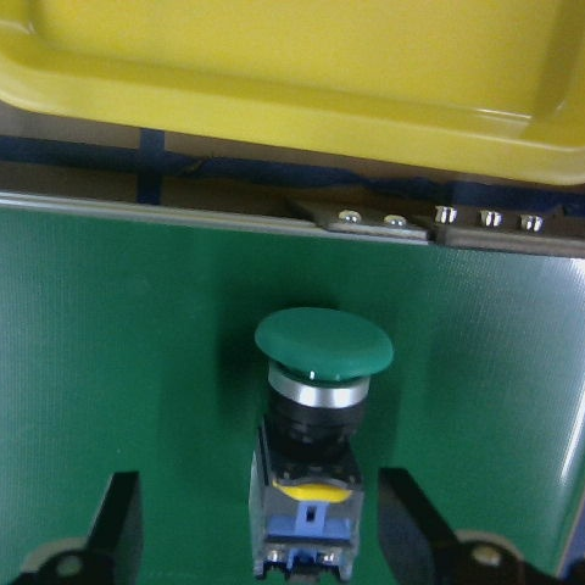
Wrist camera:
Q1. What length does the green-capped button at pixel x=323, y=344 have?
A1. 42 millimetres

